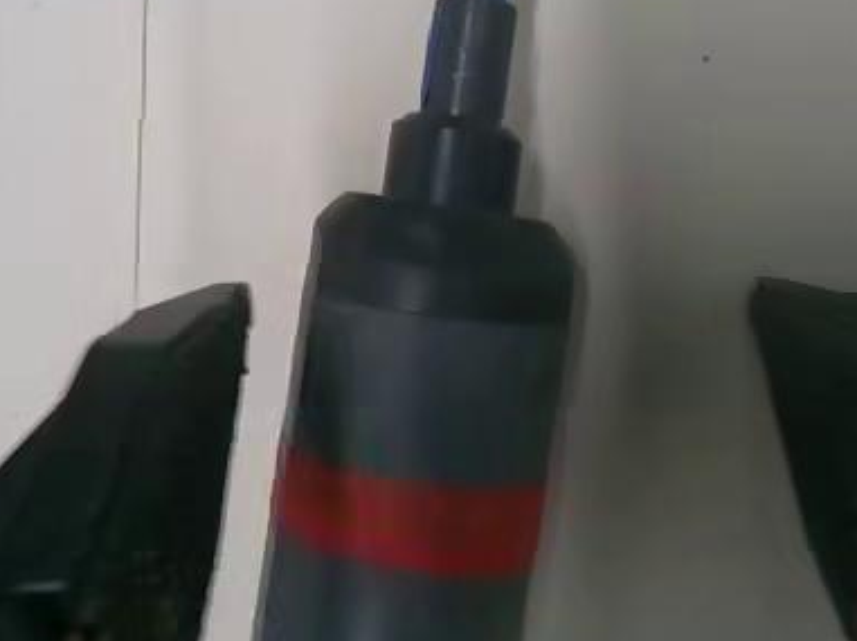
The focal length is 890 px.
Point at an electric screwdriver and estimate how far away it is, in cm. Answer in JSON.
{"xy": [410, 477], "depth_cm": 9.0}
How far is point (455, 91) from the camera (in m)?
0.100
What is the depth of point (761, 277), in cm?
9.8
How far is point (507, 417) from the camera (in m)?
0.092
